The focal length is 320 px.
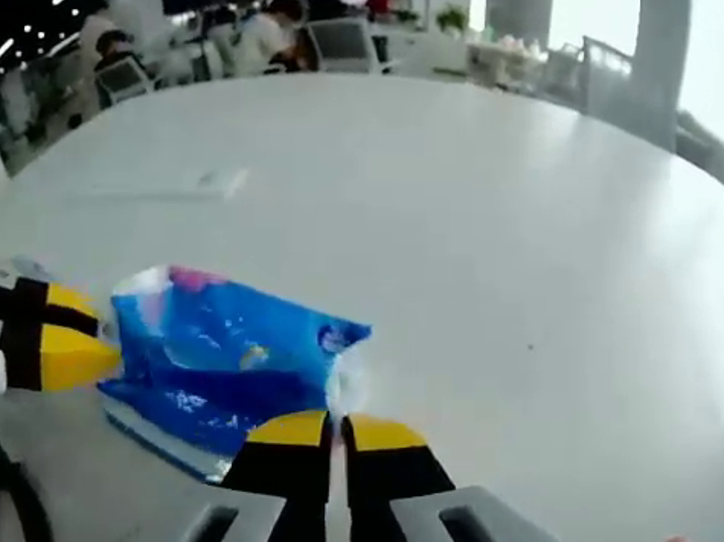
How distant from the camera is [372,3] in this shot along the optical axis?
386.5cm

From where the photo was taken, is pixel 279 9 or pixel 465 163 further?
pixel 279 9

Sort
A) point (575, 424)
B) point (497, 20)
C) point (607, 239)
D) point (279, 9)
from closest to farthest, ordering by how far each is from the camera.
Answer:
point (575, 424)
point (607, 239)
point (279, 9)
point (497, 20)

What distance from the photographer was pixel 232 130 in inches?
16.14

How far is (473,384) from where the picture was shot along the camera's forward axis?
0.518 ft

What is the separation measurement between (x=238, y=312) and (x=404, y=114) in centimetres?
41.6

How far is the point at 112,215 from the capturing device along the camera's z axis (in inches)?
10.40

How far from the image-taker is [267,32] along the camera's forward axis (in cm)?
168.1

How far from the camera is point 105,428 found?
0.399 ft

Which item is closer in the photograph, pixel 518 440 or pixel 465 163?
pixel 518 440

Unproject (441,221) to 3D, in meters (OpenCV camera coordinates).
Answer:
(0.065, -0.040, 0.257)

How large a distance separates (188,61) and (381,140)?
3.562 metres

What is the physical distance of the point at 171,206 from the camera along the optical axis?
27.1 cm

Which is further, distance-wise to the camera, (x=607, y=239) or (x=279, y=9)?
(x=279, y=9)

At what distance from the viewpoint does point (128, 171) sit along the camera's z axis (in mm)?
337

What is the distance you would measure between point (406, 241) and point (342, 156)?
0.155 metres

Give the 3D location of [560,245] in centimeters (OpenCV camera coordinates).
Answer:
(17.2, -2.1, 24.2)

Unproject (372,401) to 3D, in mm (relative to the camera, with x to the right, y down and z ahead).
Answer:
(6, 64, 151)

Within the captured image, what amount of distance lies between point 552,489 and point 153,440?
0.657 feet

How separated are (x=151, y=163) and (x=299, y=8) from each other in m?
2.217

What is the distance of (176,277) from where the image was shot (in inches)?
6.65

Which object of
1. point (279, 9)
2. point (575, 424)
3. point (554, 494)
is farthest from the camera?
point (279, 9)

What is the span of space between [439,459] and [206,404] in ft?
0.369
